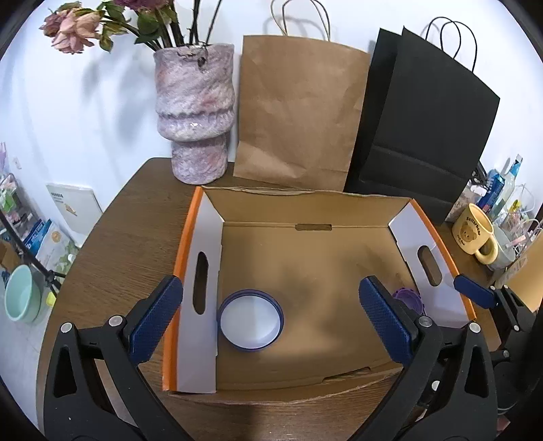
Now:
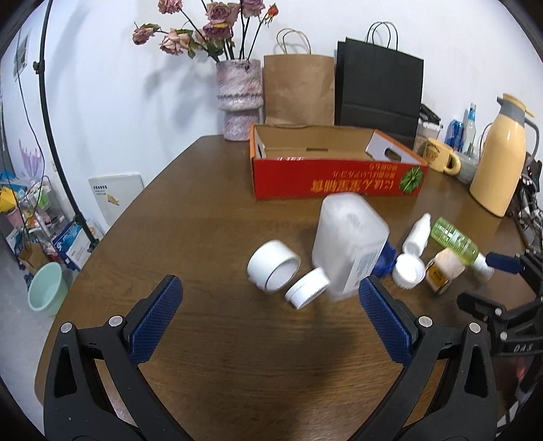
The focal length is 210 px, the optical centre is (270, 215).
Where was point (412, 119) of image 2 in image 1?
[462, 181]
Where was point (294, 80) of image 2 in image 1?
[293, 86]
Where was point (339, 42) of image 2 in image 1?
[385, 31]
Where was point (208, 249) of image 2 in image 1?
out of view
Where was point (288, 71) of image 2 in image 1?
[284, 67]
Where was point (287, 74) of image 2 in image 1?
[282, 72]
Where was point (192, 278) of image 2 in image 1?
out of view
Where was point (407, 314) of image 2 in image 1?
on the gripper
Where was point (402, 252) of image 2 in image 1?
out of view
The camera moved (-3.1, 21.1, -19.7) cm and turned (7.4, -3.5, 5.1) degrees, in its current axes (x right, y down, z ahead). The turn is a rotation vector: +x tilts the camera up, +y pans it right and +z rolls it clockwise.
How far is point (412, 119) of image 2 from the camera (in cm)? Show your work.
In image 1: (462, 181)
Lens distortion: too large to triangulate
Depth ≈ 45.6 cm
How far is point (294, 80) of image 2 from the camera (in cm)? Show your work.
In image 1: (293, 86)
Lens distortion: too large to triangulate
Depth ≈ 49.1 cm
